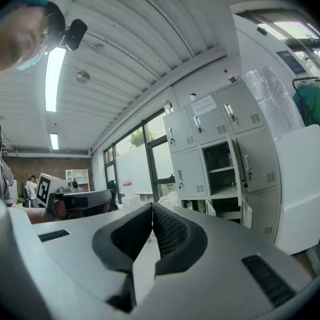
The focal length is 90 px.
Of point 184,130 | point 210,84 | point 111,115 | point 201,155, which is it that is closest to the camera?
point 201,155

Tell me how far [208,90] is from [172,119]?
0.818 m

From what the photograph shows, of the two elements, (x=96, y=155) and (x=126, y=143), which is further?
(x=96, y=155)

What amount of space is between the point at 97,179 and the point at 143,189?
257.7 cm

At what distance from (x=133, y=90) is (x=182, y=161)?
1815 millimetres

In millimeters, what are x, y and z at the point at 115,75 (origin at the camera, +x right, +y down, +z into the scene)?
(-748, -1474, 1201)

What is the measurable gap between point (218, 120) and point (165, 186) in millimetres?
1656

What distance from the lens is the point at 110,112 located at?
7.025ft

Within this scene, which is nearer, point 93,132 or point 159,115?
point 159,115

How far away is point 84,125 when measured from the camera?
2.276m

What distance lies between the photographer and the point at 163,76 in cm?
145.9

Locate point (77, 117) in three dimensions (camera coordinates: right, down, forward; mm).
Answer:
(-2158, -1117, 1843)

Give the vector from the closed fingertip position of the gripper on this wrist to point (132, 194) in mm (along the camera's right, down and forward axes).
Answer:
(-547, 664, 1760)

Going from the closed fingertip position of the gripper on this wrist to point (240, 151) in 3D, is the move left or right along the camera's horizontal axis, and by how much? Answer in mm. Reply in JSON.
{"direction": "right", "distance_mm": 629}

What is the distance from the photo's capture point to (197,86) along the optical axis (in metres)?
1.224

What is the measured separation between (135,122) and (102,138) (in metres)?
1.680

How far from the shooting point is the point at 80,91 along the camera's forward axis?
3.967 feet

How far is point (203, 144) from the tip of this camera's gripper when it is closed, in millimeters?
819

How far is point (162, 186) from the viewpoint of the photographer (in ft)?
6.841

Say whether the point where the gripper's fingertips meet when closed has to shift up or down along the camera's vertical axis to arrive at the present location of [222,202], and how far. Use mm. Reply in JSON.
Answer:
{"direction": "down", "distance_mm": 461}

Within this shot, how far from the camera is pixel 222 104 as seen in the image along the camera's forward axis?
67.6cm

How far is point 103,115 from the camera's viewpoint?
2153 millimetres

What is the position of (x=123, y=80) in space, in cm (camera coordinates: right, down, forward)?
(-65.6, -147.5, 137.4)

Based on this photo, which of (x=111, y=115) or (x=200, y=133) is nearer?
(x=200, y=133)

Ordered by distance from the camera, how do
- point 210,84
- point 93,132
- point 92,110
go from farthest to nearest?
1. point 93,132
2. point 92,110
3. point 210,84

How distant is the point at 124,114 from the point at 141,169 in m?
1.509

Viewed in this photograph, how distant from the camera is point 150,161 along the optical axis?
2.178 meters
